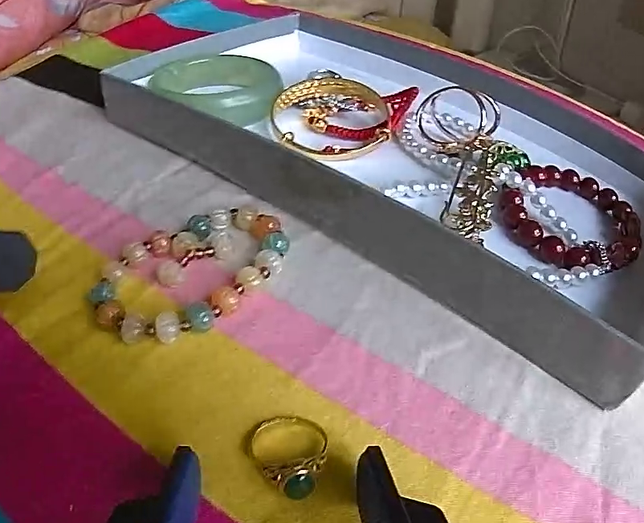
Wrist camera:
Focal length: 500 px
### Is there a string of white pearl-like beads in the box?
Yes, there is.

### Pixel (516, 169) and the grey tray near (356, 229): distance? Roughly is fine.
10 cm

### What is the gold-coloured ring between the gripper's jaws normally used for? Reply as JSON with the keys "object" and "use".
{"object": "ring", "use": "worn on a finger as jewellery"}

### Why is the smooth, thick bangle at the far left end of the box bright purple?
That bangle isn't purple; it is pale green.

